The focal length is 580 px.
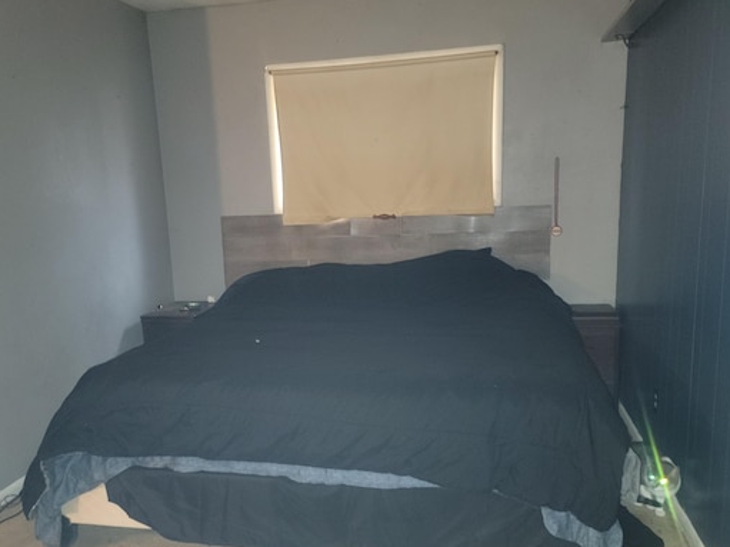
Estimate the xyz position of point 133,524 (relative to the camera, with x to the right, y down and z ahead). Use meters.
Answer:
(-0.87, 0.95, 2.11)

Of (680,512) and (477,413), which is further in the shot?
(680,512)

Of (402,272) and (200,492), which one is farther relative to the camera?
(402,272)

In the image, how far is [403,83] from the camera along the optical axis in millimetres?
3534

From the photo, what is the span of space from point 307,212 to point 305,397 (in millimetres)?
1983

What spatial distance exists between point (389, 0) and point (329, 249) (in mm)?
1543

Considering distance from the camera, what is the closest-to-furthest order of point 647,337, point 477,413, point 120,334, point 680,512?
point 477,413 → point 680,512 → point 647,337 → point 120,334

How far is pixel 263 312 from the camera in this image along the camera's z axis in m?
3.07

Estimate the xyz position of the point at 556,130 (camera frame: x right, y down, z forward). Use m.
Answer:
(1.12, -0.84, 3.46)

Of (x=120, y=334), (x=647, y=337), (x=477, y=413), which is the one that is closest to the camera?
(x=477, y=413)

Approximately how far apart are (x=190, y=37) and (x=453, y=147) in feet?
6.06

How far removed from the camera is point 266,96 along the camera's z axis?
3.72 m

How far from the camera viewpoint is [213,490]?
6.63 ft

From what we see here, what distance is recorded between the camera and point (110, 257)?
328 centimetres

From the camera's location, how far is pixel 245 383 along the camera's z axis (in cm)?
202

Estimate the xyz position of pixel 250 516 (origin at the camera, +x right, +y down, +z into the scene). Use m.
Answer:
(-0.41, 0.87, 2.02)

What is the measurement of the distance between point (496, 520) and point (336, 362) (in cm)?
78

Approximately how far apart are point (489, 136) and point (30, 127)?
8.15 feet

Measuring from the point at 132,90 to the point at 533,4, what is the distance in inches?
96.4

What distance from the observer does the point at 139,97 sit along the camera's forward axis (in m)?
3.63

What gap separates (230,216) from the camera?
3873 millimetres

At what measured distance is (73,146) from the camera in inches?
117

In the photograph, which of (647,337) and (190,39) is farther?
(190,39)
